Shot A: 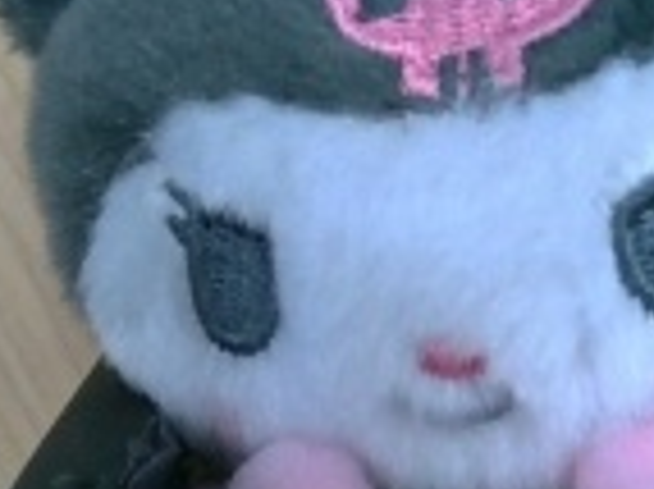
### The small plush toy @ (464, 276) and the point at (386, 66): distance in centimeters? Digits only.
1.5

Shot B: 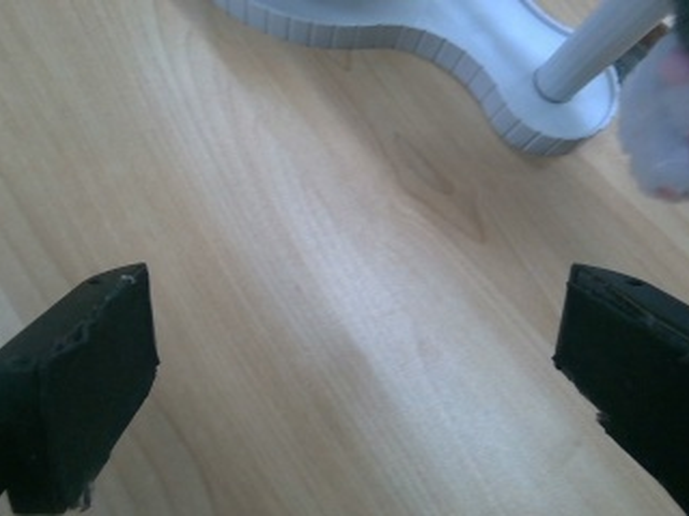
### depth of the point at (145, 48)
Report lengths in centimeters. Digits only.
20.4

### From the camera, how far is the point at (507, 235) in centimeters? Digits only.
21.1

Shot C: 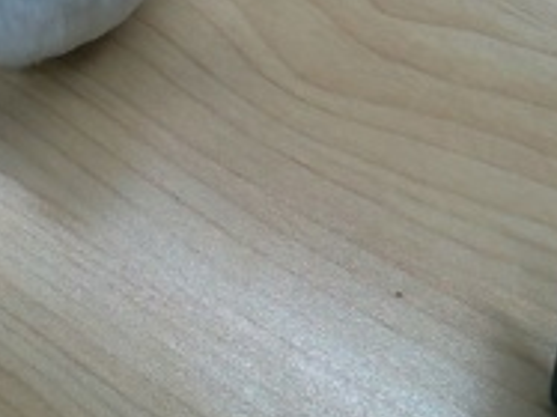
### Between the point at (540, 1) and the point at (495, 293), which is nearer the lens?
point at (495, 293)

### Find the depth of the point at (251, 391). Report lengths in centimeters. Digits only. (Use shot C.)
9.6

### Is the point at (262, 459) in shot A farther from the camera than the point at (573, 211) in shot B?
no

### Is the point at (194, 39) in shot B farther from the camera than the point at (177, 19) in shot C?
yes

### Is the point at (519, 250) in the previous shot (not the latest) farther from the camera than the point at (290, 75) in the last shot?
yes

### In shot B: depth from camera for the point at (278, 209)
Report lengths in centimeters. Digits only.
19.7

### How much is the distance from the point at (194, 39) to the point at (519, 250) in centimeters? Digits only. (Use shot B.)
17.4

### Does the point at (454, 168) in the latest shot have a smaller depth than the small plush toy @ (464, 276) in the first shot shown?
no

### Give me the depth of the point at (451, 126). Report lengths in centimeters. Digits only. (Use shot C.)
12.5

